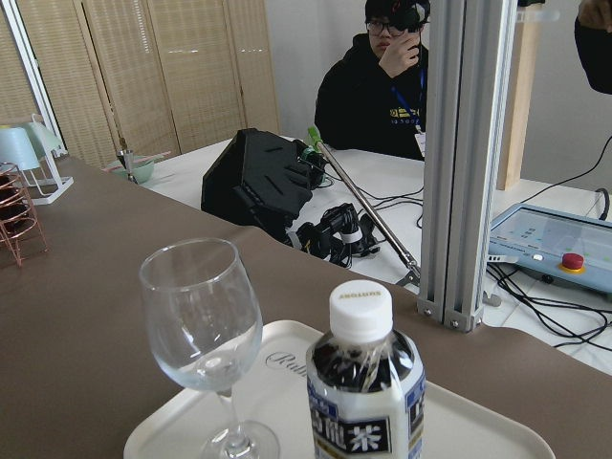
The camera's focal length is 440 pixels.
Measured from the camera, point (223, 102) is 2.28 m away.
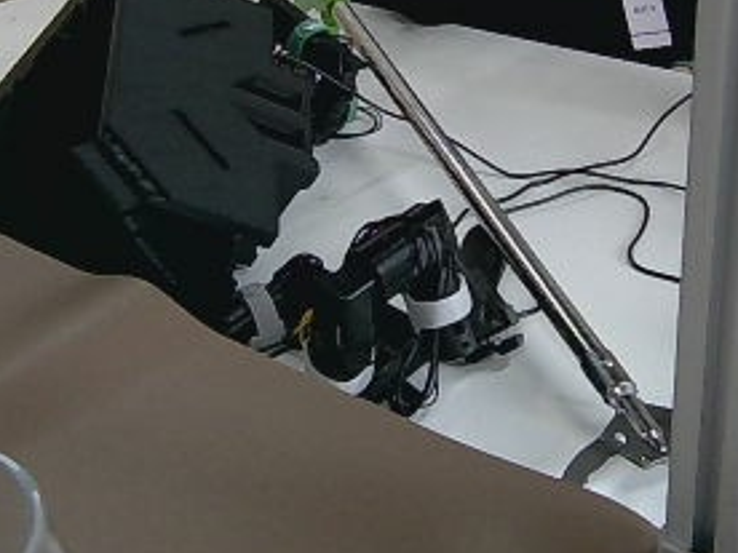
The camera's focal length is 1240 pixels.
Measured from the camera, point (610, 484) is 0.65 m away.
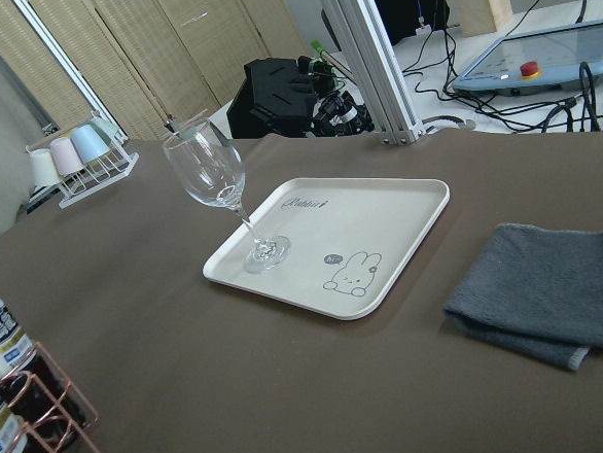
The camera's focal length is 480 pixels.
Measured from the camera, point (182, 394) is 0.51 m away.
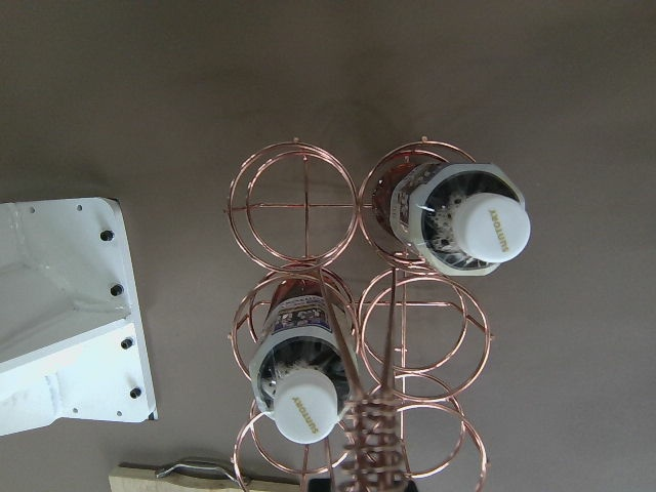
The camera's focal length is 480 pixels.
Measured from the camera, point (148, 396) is 0.53 m away.
